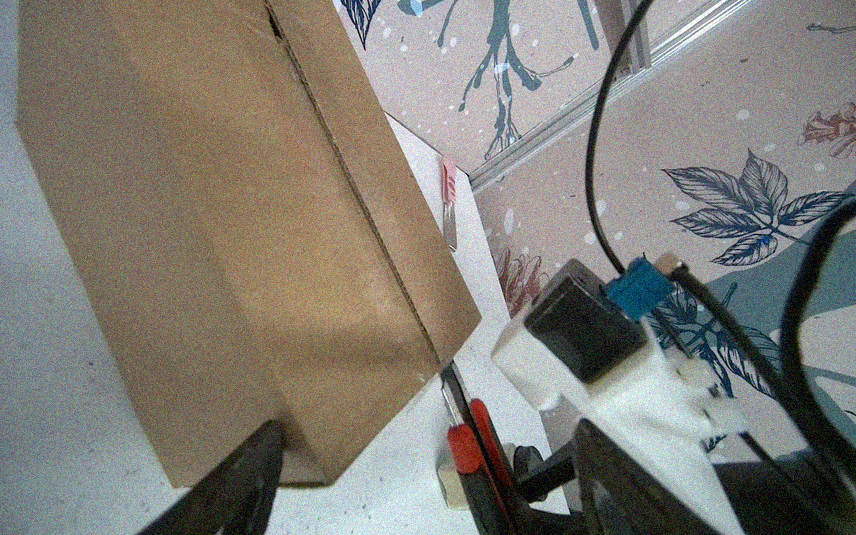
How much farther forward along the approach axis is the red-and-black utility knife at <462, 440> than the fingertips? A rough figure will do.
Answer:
30 mm
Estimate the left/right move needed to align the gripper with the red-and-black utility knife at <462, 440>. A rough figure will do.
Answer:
Right 19 mm
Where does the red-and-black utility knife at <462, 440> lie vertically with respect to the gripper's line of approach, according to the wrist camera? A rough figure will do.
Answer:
Down 48 mm
